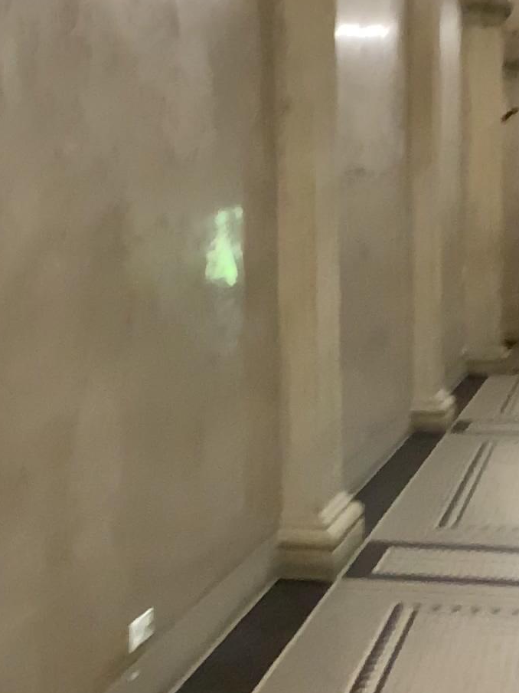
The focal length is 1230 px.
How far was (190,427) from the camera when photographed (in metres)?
4.39

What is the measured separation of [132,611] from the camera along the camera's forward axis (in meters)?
3.88

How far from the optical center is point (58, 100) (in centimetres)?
327

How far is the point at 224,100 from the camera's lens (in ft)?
15.6

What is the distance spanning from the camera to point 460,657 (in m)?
4.35

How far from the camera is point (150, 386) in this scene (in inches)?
157

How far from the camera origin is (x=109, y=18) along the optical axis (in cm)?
362

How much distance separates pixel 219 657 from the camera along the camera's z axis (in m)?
4.40
